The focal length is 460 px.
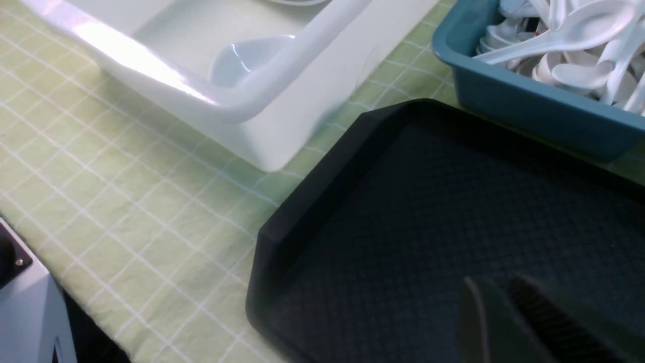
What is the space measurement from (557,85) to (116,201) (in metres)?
0.462

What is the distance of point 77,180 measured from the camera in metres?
0.525

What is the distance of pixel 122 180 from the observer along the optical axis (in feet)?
1.694

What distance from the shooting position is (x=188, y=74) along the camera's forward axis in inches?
15.17

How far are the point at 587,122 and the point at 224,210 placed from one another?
0.352 meters

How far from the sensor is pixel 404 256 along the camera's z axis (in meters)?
0.425

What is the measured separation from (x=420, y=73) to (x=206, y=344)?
1.238 feet

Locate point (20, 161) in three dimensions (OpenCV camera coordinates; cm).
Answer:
(-37.4, -3.4, 55.2)

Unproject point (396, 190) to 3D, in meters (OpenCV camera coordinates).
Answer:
(0.065, 0.001, 0.463)

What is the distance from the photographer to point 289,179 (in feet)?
1.593

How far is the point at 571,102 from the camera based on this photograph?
38.3 centimetres

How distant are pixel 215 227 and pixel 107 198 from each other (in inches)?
5.37

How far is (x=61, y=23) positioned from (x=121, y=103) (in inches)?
5.69

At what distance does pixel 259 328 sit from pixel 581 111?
1.075 feet

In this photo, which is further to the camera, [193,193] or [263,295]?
[193,193]

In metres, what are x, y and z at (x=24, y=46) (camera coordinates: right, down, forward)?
(-0.456, -0.213, 0.680)

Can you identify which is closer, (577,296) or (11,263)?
(577,296)

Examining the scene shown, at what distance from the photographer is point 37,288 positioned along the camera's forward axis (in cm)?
46.7

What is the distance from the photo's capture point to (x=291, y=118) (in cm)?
44.2

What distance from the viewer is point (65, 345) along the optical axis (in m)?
0.507
